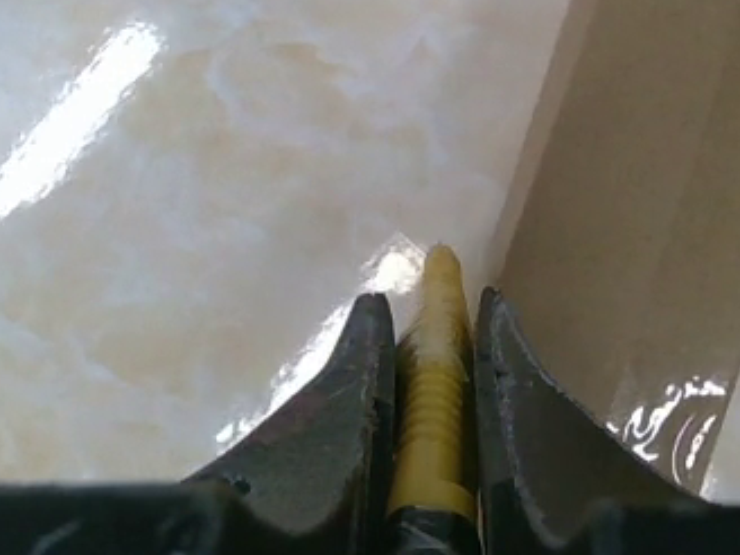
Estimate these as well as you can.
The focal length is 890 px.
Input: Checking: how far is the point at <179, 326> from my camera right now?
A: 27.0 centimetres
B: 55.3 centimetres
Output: A
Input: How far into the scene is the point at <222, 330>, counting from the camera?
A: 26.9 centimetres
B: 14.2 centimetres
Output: A
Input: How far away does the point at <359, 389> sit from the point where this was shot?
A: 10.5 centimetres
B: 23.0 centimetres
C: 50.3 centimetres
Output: A
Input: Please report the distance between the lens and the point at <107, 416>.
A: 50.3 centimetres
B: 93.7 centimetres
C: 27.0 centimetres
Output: C
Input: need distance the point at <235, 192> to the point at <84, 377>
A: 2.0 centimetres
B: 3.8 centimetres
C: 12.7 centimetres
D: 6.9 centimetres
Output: D
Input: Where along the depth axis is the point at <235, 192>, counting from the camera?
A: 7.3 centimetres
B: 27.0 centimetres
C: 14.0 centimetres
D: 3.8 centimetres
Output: B
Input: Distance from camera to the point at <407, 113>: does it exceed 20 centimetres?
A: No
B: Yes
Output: B
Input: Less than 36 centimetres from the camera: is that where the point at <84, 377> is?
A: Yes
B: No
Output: A
